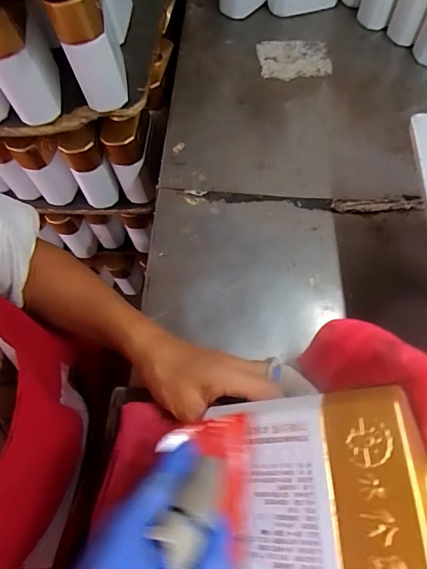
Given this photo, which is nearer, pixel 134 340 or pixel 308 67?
pixel 134 340

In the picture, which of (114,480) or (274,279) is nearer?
(114,480)

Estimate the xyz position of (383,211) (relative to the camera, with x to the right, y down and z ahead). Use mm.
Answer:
(203, -87, 474)

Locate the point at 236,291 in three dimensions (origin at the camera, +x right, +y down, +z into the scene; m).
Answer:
(0.024, 0.007, 0.420)

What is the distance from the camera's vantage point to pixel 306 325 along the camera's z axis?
40.4 centimetres

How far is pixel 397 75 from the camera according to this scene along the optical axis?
57.5cm

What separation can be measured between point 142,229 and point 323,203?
407 millimetres

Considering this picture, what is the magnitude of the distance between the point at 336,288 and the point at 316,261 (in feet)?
0.127

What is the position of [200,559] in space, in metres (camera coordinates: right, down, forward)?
(-0.006, 0.129, 0.185)

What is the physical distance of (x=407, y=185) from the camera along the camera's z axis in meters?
0.485

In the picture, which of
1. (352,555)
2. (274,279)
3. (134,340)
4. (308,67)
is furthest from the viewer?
(308,67)

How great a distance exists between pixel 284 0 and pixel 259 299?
1.742 ft

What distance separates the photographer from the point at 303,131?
1.760 feet

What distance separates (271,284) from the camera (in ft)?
1.399

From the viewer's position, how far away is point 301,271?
43.9cm

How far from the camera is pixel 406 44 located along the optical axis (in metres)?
0.596

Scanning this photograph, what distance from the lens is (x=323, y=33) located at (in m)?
0.633

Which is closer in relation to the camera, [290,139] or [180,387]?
[180,387]

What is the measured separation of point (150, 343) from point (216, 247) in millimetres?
165

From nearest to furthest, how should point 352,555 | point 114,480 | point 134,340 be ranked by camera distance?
point 352,555 → point 114,480 → point 134,340

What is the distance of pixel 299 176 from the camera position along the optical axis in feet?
1.626

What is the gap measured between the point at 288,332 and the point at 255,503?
0.188m

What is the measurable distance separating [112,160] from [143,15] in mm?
259
